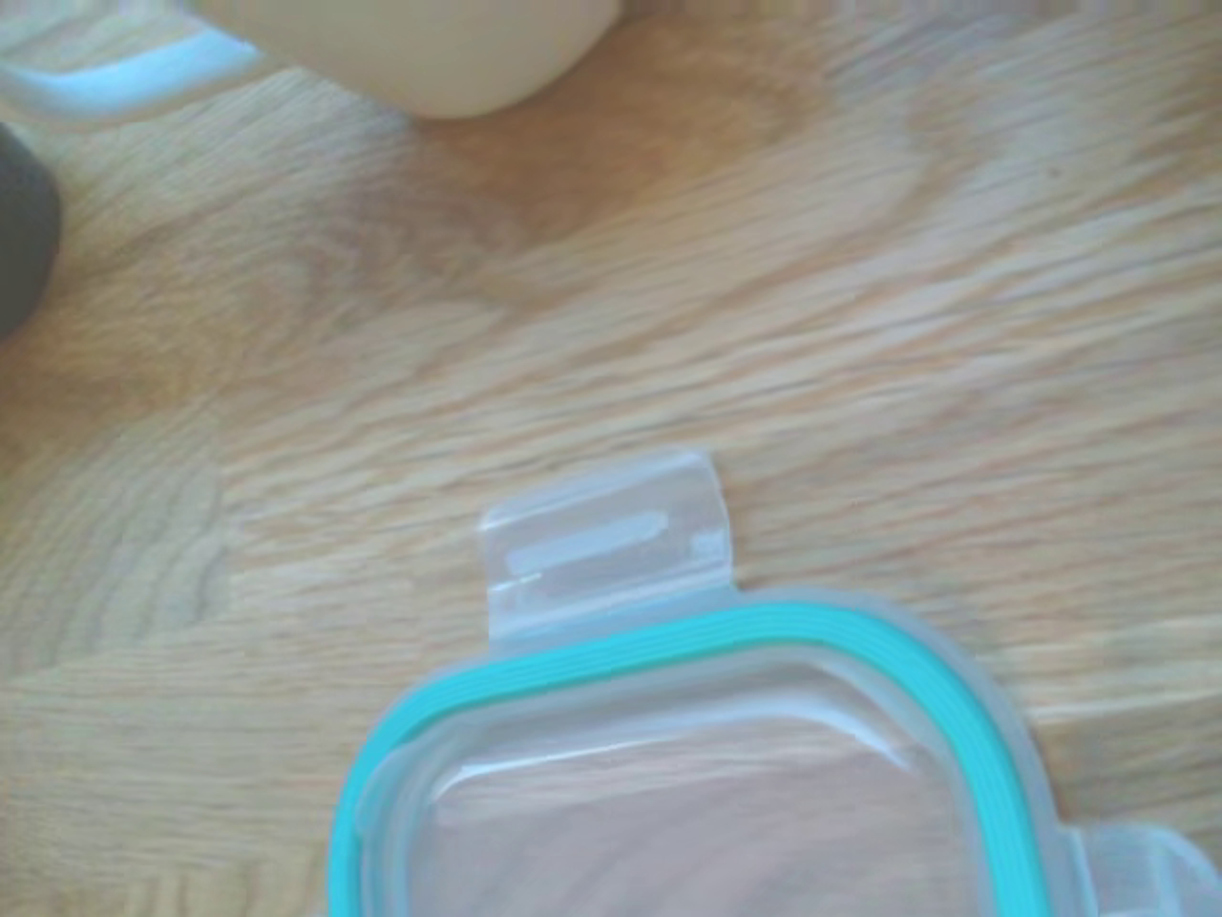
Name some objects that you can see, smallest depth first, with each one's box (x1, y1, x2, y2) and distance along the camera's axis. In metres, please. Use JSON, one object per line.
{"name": "clear plastic container lid", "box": [328, 453, 1222, 917], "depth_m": 0.194}
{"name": "cream mug", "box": [0, 0, 619, 128], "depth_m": 0.206}

